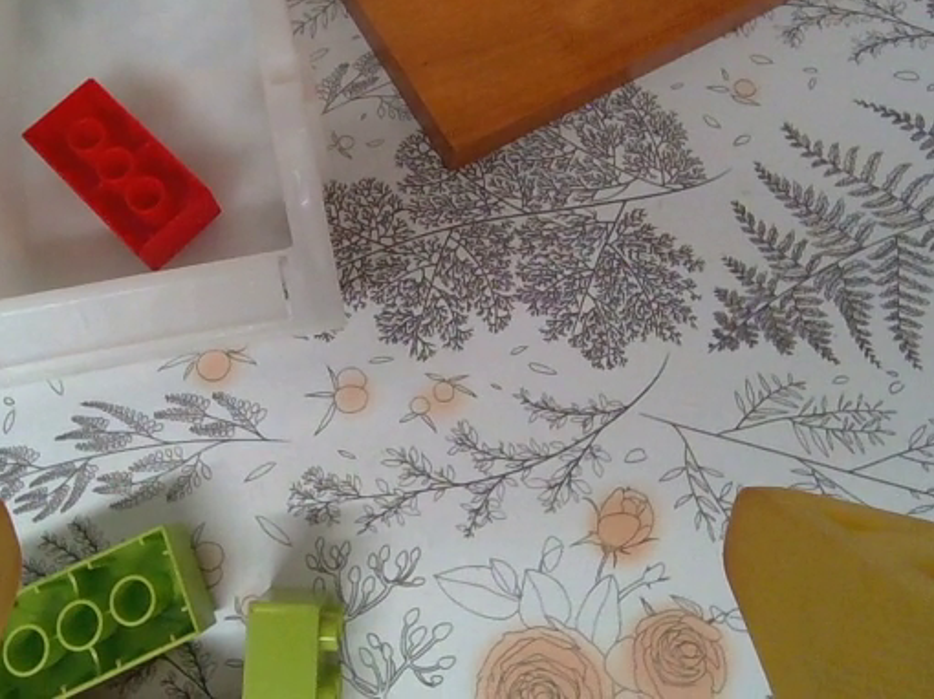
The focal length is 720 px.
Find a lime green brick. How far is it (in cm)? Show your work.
Position in the image: (295, 630)
Opposite edges: (248, 644), (340, 647)
Apparent span = sqrt((340 - 248)**2 + (647 - 644)**2) = 92 px
True span ~ 2.5 cm
Depth = focal length * true span / apparent span = 720 * 2.5 / 92 = 19.6 cm
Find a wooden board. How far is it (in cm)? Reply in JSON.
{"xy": [499, 13], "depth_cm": 25.8}
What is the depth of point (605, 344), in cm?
23.6
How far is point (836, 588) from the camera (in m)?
0.074
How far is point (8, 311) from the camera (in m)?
0.202
